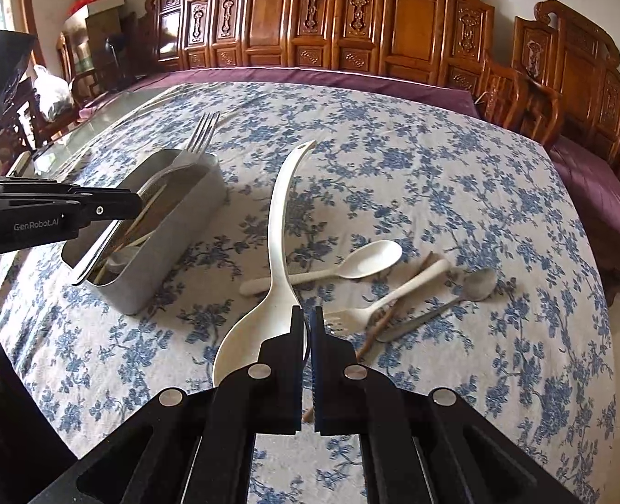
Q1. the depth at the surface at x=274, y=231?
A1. Roughly 5.8 in.

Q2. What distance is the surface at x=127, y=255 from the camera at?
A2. Roughly 10.9 in.

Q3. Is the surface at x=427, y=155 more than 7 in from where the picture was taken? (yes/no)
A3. Yes.

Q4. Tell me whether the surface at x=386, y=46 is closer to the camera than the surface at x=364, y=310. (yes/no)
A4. No.

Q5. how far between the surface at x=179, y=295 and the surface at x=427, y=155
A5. Roughly 15.9 in.

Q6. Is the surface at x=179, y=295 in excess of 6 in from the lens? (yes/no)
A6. Yes.

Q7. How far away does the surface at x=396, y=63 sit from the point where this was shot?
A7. Roughly 39.1 in.

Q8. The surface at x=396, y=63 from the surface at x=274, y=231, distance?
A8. Roughly 48.5 in.

